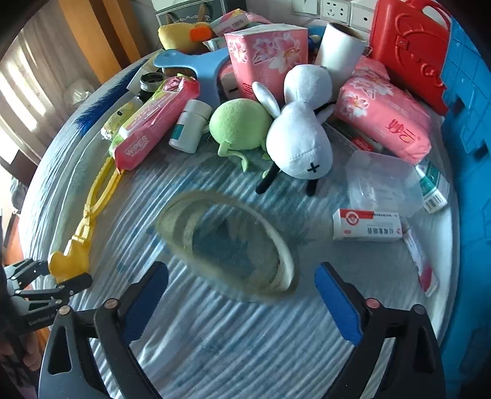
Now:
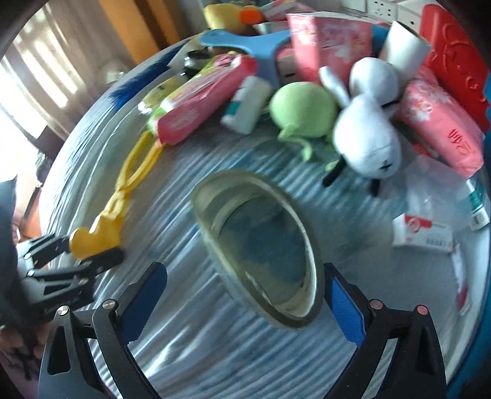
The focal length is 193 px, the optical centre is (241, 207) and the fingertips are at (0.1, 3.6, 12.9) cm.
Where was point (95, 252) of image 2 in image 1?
[67, 277]
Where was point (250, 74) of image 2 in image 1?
[192, 96]
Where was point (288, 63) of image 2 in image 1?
[230, 79]
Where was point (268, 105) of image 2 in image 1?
[208, 124]
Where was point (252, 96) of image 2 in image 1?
[194, 118]
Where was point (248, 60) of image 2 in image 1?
[192, 82]
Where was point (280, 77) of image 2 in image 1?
[223, 94]
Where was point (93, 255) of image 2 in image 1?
[65, 280]
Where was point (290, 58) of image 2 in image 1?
[231, 74]
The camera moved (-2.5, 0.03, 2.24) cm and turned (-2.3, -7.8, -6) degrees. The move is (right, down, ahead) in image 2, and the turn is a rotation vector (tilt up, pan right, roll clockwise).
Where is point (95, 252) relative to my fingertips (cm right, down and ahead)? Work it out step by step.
Match in image 1: (67, 277)
Lens distortion: too large to triangulate
Depth ≈ 15.0 cm
Right of the camera ≈ -14.9 cm
Down from the camera ≈ 4.6 cm
Offset = (right, down, depth) − fingertips = (-14.9, 4.6, 15.0) − (0.1, 3.6, 12.9) = (-15.0, 1.0, 2.1) cm
Is that point where the fingertips would close? no
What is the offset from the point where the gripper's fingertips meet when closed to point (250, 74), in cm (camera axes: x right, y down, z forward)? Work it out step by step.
Match in image 1: (192, 96)
Lens distortion: too large to triangulate
Depth ≈ 16.3 cm
Right of the camera ≈ 0.9 cm
Down from the camera ≈ -13.6 cm
Offset = (right, down, depth) − fingertips = (0.9, -13.6, 16.3) − (0.1, 3.6, 12.9) = (0.8, -17.2, 3.4) cm
Is that point where the fingertips would close? no
